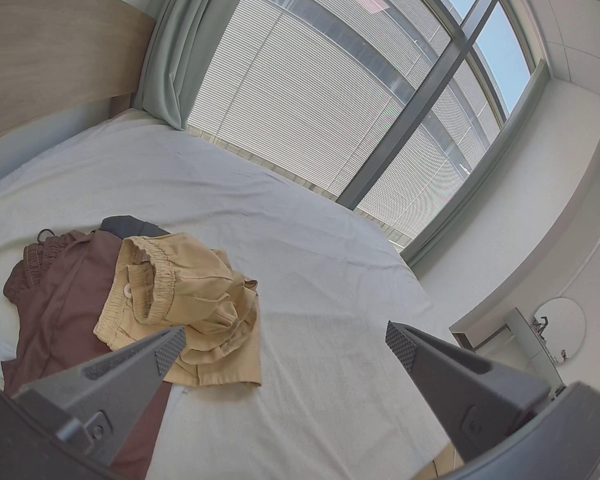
- Compare point (251, 226) with point (336, 260): which one is closer to the camera?
- Point (251, 226), by the look of it.
- Depth reading at point (320, 152)? No need to be exact.
- 141 centimetres.
- Give me the range from the camera to point (199, 289). No need to be exact.
- It's roughly 28 centimetres from the lens.
- What depth does the camera see point (218, 243) at? No need to be exact.
- About 55 centimetres.
- Give me the depth of point (259, 179). No need to be exact.
- Roughly 105 centimetres.
- What depth does the camera see point (320, 31) at? No need to be exact.
- I'd estimate 88 centimetres.
- If you measured straight from point (251, 226) to point (320, 152) with a ruler, what would you get? No need to be exact.
- My estimate is 96 centimetres.
